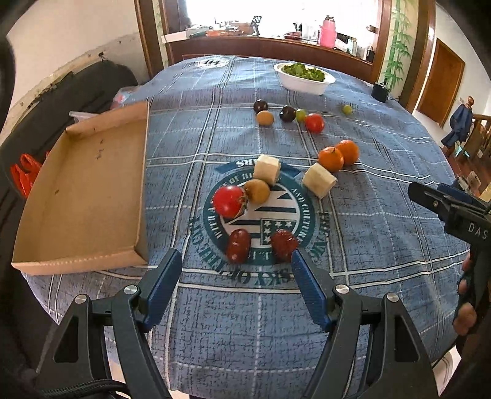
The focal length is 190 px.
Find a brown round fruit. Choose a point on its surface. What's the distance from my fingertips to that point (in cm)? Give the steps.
Where the fingertips would meet: pixel (236, 250), depth ≈ 13.1 cm
Brown round fruit: pixel (257, 190), depth ≈ 18.9 cm
Forward = object depth - fingertip depth = 18.9 - 13.1 = 5.8 cm
Right of the fingertips ≈ 2.1 cm
Down from the fingertips ≈ -4.5 cm
Total distance = √(forward² + right² + down²) = √(5.8² + 2.1² + (-4.5)²) = 7.6 cm
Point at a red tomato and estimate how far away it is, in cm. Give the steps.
Location: (229, 201)
Edges: (222, 217), (236, 185)
Size in the image = √((236 - 222)² + (217 - 185)²) = 35 px
Actual size ≈ 3.3 cm
Distance = focal length · actual size / size in the image = 190 · 3.3 / 35 = 17.9 cm
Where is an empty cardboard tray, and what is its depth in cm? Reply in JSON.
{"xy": [86, 196], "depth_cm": 20.1}
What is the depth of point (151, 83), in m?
0.454
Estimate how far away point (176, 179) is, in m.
0.227
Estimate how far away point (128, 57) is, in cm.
98.4
